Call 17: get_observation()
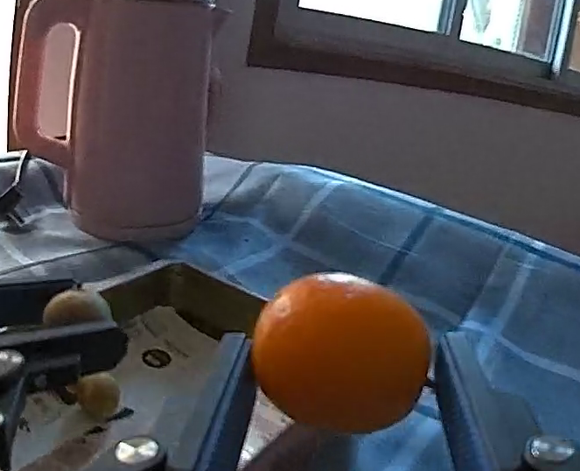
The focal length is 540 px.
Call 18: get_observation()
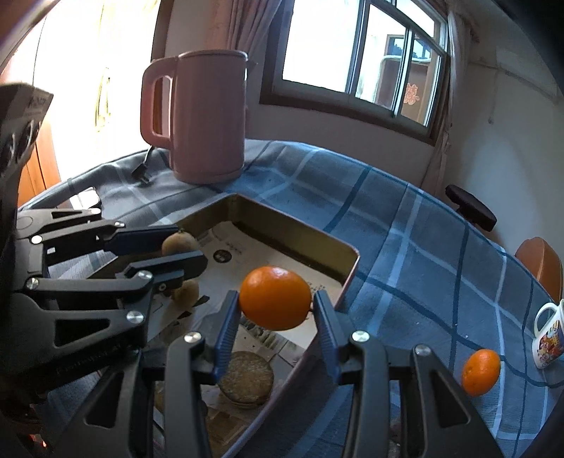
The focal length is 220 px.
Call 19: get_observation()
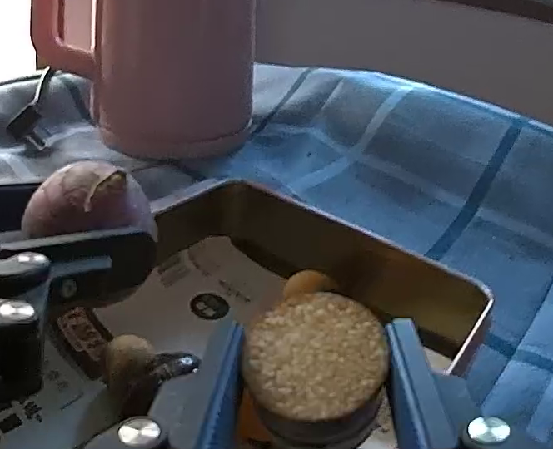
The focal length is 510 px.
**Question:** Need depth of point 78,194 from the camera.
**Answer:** 15.0 centimetres.

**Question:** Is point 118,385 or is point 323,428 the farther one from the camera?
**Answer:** Point 118,385.

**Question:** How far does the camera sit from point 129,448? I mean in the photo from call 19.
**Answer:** 7.5 centimetres.

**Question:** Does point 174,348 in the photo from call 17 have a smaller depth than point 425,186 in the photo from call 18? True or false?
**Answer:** True.

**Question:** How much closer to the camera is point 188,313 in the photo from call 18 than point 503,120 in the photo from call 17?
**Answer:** 144.9 centimetres.

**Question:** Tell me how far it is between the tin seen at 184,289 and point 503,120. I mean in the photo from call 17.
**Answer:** 151.3 centimetres.

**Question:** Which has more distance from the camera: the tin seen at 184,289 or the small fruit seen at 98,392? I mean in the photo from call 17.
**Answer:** The tin.

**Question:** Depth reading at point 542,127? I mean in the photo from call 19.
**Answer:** 36.9 centimetres.

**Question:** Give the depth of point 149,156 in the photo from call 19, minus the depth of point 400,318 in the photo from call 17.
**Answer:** 28.0 centimetres.

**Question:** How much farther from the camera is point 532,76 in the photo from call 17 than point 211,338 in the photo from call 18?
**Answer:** 159.4 centimetres.

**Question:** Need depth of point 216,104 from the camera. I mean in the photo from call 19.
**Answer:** 39.3 centimetres.

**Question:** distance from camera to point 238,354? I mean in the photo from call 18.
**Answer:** 11.5 centimetres.

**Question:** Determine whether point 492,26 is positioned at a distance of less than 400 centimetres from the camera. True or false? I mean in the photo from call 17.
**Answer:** True.

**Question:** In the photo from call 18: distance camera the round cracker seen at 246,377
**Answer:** 10.3 centimetres.

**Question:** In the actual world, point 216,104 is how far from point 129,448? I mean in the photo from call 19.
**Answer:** 34.5 centimetres.

